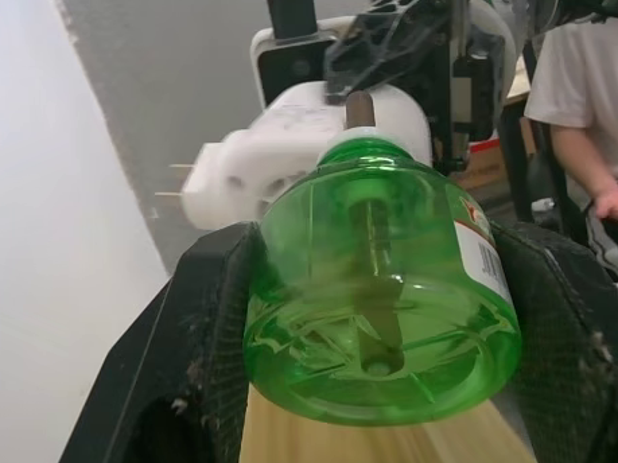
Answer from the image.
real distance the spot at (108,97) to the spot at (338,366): 26.3 inches
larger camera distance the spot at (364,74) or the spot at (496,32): the spot at (496,32)
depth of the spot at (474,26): 8.1 inches
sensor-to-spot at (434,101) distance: 7.4 inches
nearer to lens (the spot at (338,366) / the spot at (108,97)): the spot at (338,366)
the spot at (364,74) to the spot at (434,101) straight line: 2.1 inches
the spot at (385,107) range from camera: 5.7 inches
